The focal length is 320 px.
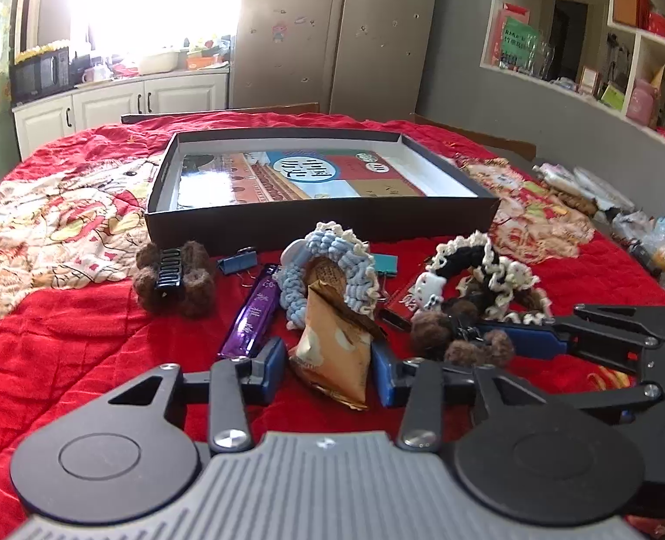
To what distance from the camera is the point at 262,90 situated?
4.021ft

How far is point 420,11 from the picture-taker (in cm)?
114.8

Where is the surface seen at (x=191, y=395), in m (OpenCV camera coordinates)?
(-0.043, 0.039, 0.088)

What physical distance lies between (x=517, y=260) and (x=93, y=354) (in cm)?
35.6

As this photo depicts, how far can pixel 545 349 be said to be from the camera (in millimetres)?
143

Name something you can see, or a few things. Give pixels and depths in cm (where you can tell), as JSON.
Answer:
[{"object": "purple packet", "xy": [252, 313], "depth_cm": 18.2}, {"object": "brown furry hair clip", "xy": [171, 277], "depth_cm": 17.2}, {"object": "blue crocheted scrunchie", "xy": [330, 264], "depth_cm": 18.4}, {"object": "shallow black box", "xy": [322, 217]}, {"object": "tan snack packet", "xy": [330, 356], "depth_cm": 13.7}]

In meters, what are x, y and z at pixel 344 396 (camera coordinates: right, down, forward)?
(0.005, 0.057, 0.137)

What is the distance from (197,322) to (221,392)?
11.0 cm

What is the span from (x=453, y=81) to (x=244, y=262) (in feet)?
5.016

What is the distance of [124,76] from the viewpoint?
126.1 cm

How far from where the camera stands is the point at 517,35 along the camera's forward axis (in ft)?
2.891

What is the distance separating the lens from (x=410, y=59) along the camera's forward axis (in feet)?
4.294

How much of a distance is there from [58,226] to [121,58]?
193.6 centimetres

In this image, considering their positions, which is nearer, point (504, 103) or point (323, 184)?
point (323, 184)

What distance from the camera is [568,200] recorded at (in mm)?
521

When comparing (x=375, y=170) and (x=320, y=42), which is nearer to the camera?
(x=375, y=170)

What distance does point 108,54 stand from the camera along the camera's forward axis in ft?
4.130

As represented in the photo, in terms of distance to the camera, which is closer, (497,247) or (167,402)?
(167,402)
